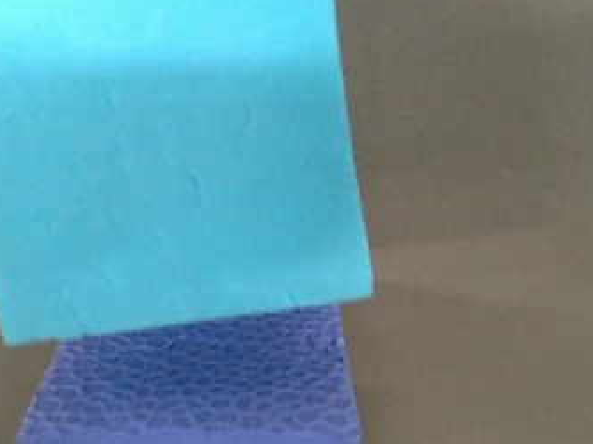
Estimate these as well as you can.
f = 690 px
Say the depth of the spot at (270, 396). In centimeters, please. Answer: about 12.2 cm
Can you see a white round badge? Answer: no
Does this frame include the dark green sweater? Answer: no
